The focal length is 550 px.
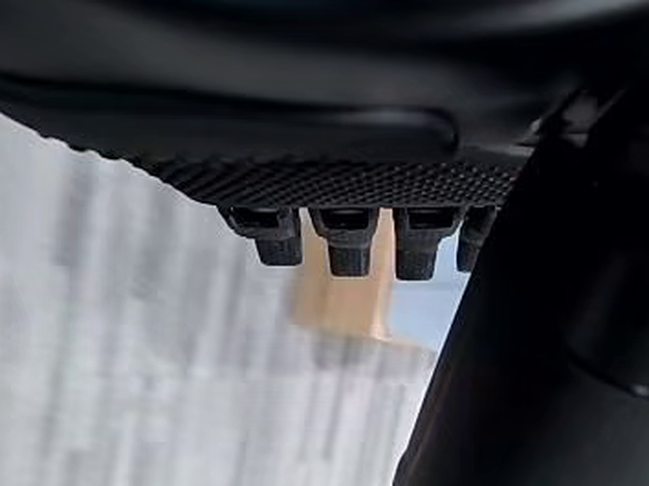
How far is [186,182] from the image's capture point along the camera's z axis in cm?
10.0

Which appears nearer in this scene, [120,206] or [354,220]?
[354,220]

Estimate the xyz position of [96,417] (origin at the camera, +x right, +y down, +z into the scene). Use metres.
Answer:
(-0.301, 0.233, 0.751)

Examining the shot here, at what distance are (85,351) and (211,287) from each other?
0.660 ft

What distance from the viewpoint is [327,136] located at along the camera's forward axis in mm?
64

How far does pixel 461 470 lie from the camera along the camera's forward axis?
0.197 ft

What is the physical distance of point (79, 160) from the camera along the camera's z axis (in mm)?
699

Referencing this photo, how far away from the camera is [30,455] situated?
0.692 metres

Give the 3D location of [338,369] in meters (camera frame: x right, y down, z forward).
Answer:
(0.028, 0.263, 1.125)

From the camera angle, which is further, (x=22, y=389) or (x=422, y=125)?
(x=22, y=389)

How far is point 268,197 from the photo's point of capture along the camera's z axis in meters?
0.103

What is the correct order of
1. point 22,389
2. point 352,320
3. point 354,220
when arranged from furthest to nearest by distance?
point 352,320 → point 22,389 → point 354,220

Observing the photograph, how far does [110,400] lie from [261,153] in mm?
783

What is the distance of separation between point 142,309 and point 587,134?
784mm

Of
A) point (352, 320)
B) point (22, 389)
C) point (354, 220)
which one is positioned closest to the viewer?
point (354, 220)

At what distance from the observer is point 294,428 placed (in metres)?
1.045

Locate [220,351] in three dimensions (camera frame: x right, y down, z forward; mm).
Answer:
(-164, 175, 893)

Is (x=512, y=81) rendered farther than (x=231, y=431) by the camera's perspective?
No

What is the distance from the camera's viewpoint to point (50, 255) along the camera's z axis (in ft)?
2.243

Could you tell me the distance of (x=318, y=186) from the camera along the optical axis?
95 millimetres

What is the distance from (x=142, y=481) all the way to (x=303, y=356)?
34.7cm

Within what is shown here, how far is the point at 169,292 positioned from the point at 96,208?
154 mm
